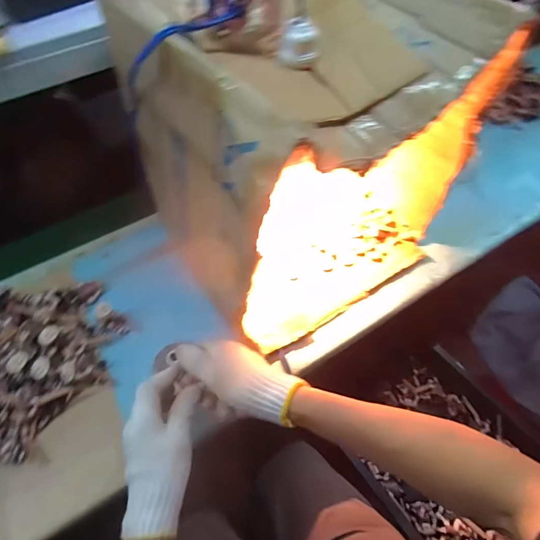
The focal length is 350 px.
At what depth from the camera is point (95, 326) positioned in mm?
567

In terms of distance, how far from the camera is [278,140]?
28.5 centimetres

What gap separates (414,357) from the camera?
84.0 cm

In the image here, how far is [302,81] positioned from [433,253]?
1.356ft

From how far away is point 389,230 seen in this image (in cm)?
68.8

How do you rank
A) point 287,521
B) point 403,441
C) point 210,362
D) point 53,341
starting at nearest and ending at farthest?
point 403,441
point 210,362
point 53,341
point 287,521

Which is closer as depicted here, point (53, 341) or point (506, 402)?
point (53, 341)

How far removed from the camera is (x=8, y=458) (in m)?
0.442

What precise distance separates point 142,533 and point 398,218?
24.13 inches

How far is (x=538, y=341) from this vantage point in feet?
2.563

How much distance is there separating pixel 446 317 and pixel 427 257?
25.7cm

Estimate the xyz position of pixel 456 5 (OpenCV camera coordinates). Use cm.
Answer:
(20.6, -29.8, 40.2)

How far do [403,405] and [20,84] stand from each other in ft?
3.007

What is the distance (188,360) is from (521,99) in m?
1.046

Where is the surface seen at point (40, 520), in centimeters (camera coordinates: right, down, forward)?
(-32.7, 35.2, 48.7)

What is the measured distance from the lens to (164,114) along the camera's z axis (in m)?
0.420

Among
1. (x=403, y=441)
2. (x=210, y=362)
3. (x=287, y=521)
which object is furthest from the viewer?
(x=287, y=521)

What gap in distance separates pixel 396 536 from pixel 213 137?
62.9 cm

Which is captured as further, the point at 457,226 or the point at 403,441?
the point at 457,226

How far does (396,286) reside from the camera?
0.643 metres

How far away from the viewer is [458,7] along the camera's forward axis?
15.79 inches

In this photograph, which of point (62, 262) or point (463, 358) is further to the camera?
point (463, 358)

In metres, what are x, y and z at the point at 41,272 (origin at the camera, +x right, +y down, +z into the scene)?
(-0.430, 0.002, 0.620)
